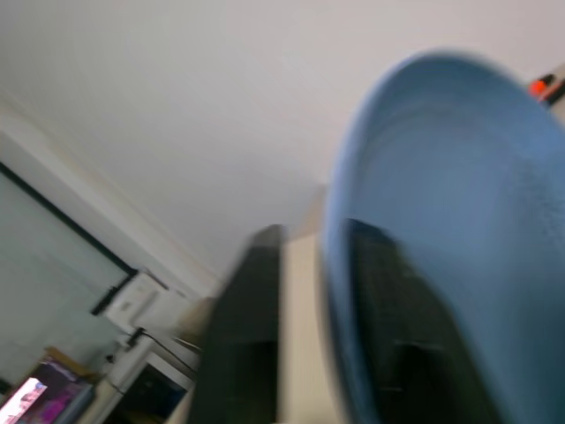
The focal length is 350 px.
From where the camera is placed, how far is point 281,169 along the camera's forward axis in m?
0.899

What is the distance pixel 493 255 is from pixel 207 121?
83.4 cm

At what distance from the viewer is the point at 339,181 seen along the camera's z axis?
8.2 centimetres

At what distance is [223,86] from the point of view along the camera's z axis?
81.4 cm

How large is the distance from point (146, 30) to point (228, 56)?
209mm

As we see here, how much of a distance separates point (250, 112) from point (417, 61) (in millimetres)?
731

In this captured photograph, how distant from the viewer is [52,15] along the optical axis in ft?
2.900

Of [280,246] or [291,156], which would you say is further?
[291,156]

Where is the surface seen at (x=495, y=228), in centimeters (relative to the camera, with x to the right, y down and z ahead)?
(10.3, 0.8, 16.3)

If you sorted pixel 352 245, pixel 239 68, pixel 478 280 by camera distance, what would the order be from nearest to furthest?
pixel 352 245
pixel 478 280
pixel 239 68

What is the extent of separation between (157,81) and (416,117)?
0.877 m

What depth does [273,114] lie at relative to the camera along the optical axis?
807 millimetres

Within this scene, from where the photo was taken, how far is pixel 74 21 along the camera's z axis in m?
0.864

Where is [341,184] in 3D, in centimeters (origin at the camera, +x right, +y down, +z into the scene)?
(1.5, -0.6, 8.2)

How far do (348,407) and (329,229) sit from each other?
36 mm

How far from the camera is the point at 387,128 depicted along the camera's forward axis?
0.126 m

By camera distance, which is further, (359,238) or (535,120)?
(535,120)

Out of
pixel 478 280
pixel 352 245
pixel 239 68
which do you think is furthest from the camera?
pixel 239 68

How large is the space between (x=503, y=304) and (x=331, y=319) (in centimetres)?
11.3

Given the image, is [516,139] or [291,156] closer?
[516,139]

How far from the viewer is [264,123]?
2.726 feet

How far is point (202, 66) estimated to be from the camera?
807 mm

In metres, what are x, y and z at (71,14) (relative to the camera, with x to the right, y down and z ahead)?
(-0.511, -0.488, 0.854)
